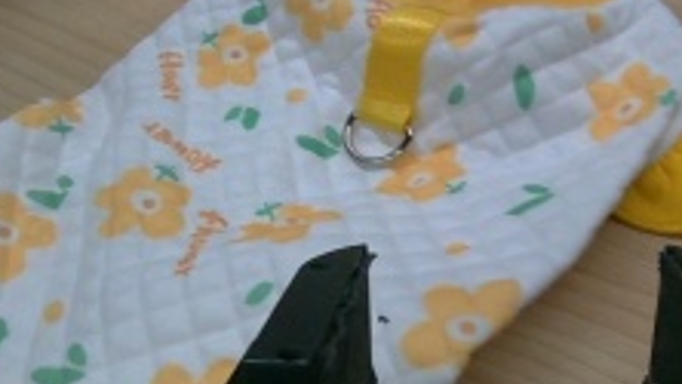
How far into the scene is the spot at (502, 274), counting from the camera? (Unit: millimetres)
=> 152 mm
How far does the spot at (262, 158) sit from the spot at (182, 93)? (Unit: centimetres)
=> 4.8 cm
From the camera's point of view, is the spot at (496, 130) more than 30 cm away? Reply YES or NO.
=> NO
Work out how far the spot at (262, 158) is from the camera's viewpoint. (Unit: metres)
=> 0.218 m
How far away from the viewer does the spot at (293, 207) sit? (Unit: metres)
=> 0.200 m
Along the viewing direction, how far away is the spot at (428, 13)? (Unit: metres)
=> 0.215 m
